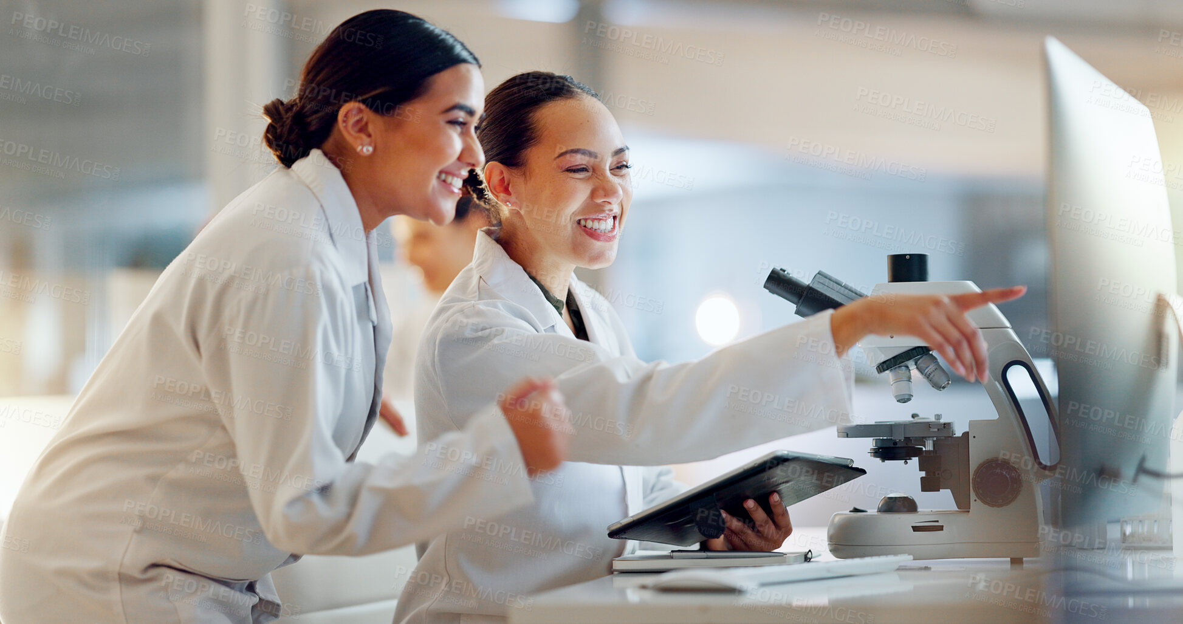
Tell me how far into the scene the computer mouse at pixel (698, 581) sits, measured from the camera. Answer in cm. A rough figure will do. It's about 130 centimetres away.
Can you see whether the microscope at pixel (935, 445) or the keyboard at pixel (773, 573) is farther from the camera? The microscope is more distant.
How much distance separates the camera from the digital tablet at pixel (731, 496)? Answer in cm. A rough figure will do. It's about 158 centimetres away.
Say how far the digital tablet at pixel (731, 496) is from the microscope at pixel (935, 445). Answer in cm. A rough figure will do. Close to 29 centimetres.
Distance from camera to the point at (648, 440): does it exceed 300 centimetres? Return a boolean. false
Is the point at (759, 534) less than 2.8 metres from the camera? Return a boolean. true
